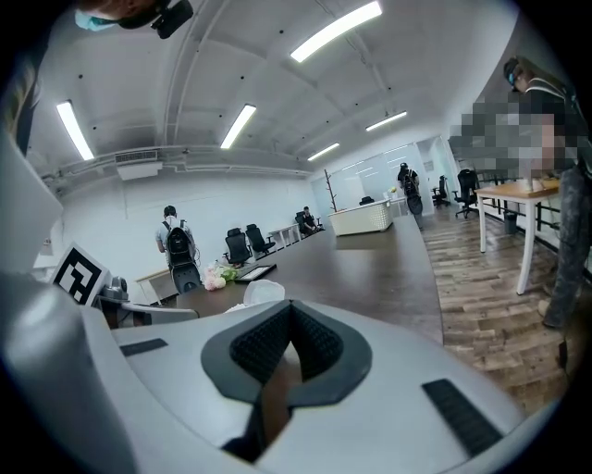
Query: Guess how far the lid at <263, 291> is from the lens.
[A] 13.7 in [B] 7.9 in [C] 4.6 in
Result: B
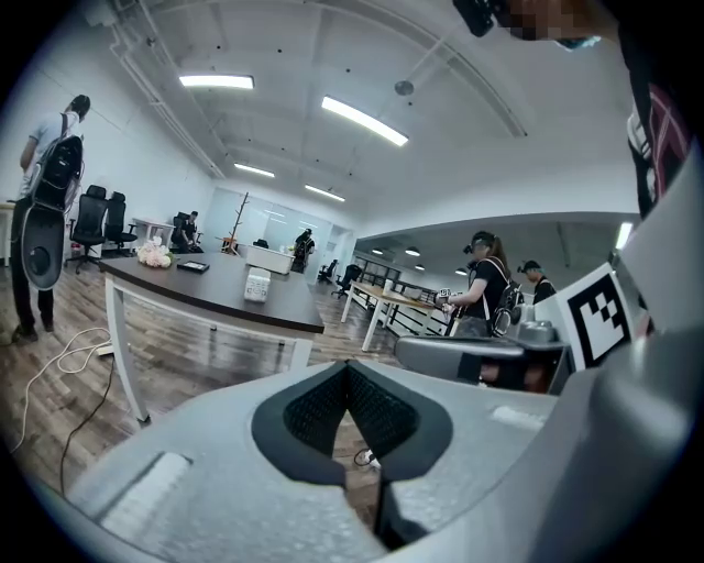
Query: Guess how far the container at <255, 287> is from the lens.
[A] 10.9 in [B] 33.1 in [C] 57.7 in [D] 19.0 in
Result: D
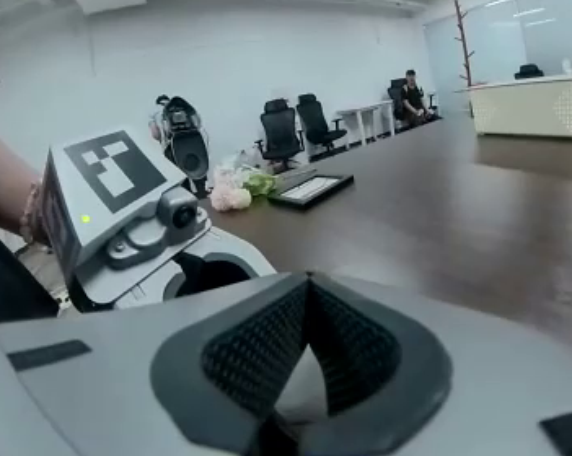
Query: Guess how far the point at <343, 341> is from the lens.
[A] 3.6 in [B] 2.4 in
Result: A
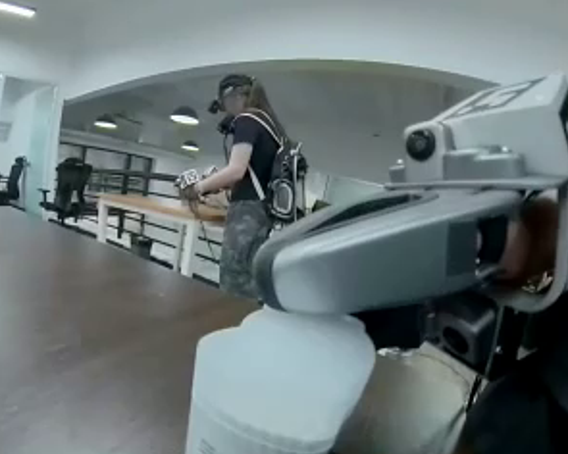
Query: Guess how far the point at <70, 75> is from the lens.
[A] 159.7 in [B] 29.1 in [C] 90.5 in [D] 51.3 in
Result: A
